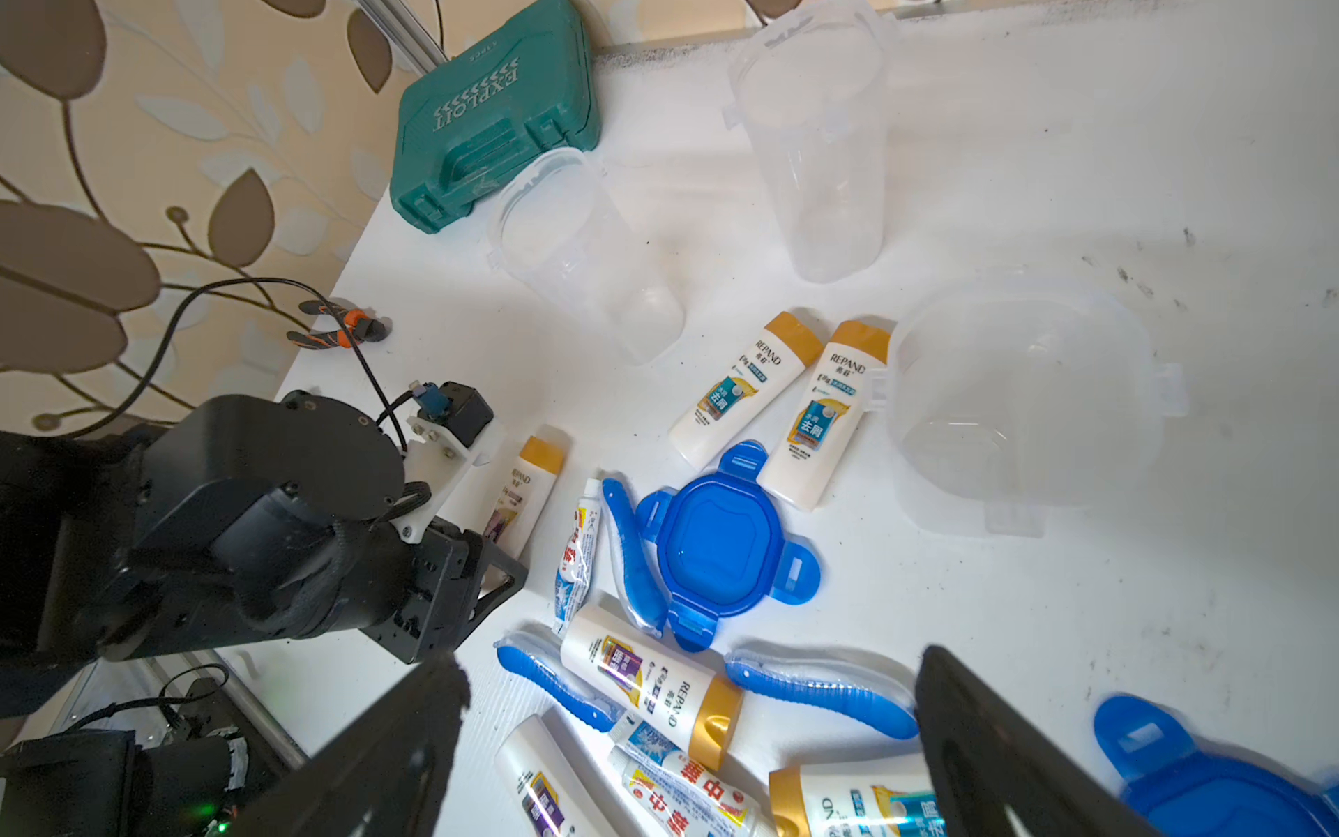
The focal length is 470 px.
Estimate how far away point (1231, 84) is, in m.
0.291
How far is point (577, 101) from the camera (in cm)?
46.3
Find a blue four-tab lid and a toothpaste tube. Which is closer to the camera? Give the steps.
Blue four-tab lid: pixel (727, 556), depth: about 30.7 cm
Toothpaste tube: pixel (579, 556), depth: about 34.3 cm
Comparison: 30.7 < 34.3
Closer: blue four-tab lid
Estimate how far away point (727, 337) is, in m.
0.366
